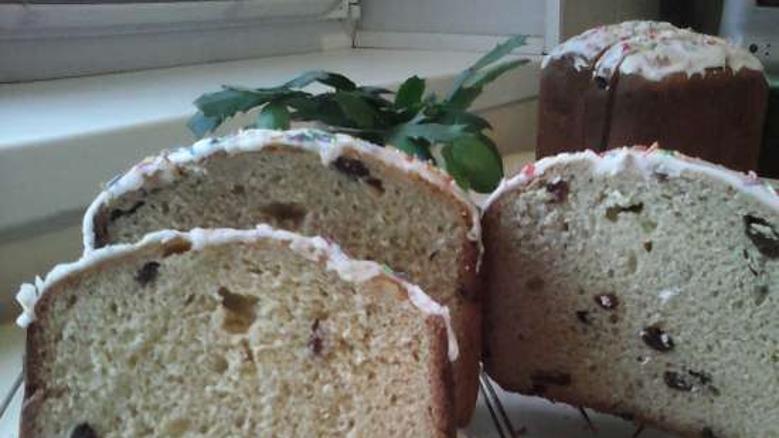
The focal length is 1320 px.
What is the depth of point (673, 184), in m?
0.475
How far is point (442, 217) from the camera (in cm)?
49.0
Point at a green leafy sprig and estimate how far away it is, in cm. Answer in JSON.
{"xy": [383, 115], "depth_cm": 54.8}
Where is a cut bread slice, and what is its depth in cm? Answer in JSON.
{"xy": [316, 204], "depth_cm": 48.6}
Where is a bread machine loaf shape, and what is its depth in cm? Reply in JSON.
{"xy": [653, 95], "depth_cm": 69.4}
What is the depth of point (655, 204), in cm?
48.1
